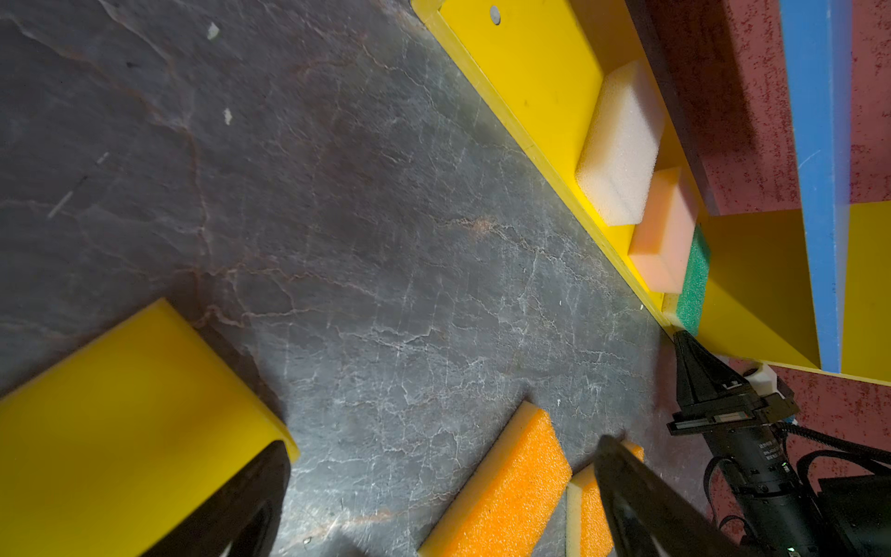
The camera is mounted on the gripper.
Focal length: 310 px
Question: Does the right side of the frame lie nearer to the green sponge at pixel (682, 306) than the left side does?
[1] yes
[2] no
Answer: [1] yes

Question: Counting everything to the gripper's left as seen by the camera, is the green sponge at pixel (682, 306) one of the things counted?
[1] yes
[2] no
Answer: [2] no

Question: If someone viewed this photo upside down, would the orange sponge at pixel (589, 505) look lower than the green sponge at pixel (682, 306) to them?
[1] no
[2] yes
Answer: [1] no

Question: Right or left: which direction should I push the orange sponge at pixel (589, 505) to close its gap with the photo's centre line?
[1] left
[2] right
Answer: [1] left

